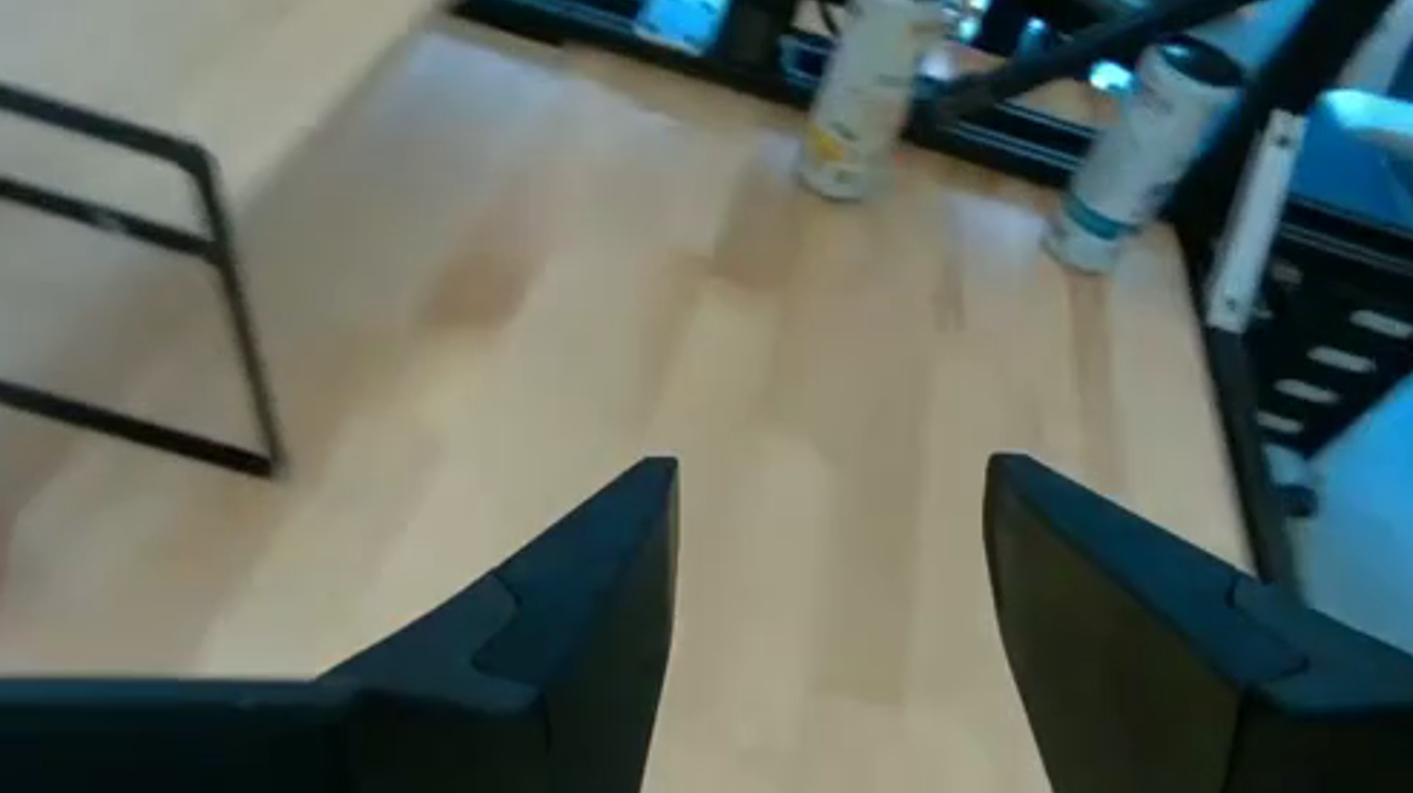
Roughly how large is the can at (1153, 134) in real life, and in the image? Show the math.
Physical size ≈ 15.9 cm
Endpoints: (1075, 265), (1208, 43)
Size in pixels = √((1208 − 1075)² + (265 − 43)²) = 259 px
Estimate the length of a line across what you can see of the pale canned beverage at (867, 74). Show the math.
Physical size ≈ 5.1 cm
Endpoints: (832, 63), (911, 89)
Size in pixels = √((911 − 832)² + (89 − 63)²) = 83 px
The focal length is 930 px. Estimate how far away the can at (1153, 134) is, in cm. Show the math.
Distance from the camera = focal length × physical size ÷ size in pixels = 930 × 15.9 ÷ 259 = 57.1 cm
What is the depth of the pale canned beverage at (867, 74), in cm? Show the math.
Distance from the camera = focal length × physical size ÷ size in pixels = 930 × 5.1 ÷ 83 = 57.1 cm
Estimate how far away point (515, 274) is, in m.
0.526
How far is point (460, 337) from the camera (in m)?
0.487
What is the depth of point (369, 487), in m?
0.418
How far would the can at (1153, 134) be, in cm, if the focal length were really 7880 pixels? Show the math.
Distance from the camera = focal length × physical size ÷ size in pixels = 7880 × 15.9 ÷ 259 = 483.8 cm
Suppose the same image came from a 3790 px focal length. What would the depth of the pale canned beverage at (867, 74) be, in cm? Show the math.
Distance from the camera = focal length × physical size ÷ size in pixels = 3790 × 5.1 ÷ 83 = 232.9 cm
